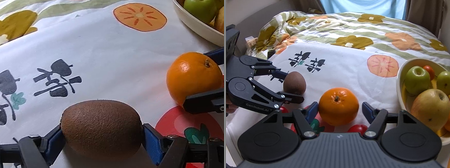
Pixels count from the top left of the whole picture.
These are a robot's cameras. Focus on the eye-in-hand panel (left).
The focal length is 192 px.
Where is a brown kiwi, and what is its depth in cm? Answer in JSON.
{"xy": [101, 129], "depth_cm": 12.6}
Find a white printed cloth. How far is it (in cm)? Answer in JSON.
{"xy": [96, 50], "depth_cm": 23.1}
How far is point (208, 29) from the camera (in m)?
0.224
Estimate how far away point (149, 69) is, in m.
0.216
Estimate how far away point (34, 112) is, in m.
0.176
